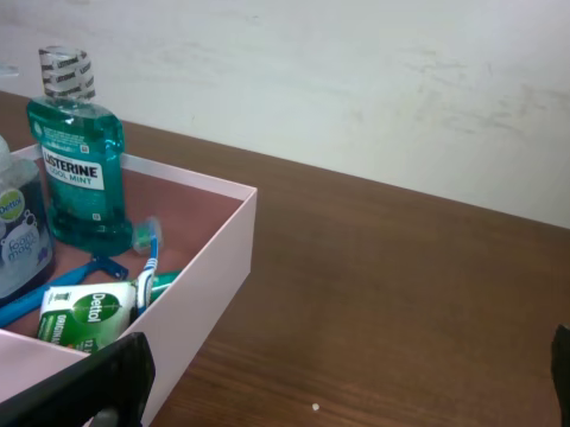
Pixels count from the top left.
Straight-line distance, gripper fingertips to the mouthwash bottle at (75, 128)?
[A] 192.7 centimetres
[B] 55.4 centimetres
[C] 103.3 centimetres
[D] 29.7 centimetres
[D] 29.7 centimetres
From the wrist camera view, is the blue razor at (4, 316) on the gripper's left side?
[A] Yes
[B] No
[A] Yes
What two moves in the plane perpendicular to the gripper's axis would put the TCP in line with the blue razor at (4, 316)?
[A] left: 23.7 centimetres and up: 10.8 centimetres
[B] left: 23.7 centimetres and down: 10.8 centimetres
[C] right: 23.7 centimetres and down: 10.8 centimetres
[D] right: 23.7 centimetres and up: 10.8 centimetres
[B] left: 23.7 centimetres and down: 10.8 centimetres
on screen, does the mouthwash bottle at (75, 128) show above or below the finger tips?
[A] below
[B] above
[B] above
